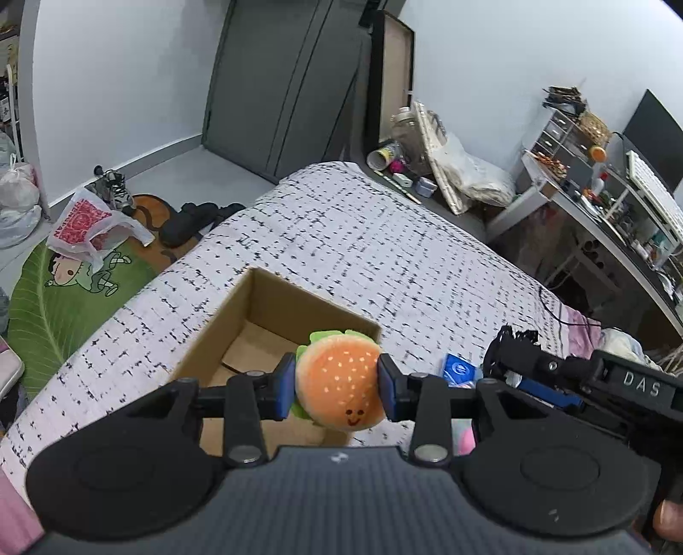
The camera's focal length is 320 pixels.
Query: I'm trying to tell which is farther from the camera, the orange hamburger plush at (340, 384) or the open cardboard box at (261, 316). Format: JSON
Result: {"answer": "open cardboard box"}
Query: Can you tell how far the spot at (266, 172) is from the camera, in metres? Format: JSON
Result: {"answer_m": 1.423}
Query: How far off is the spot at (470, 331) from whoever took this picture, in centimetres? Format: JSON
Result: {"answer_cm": 49.3}
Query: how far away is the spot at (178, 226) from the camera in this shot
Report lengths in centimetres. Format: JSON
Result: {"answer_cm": 97.4}
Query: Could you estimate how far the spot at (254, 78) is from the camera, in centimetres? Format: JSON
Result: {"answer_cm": 115.8}
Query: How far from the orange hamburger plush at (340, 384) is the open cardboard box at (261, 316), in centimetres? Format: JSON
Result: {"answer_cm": 25.3}
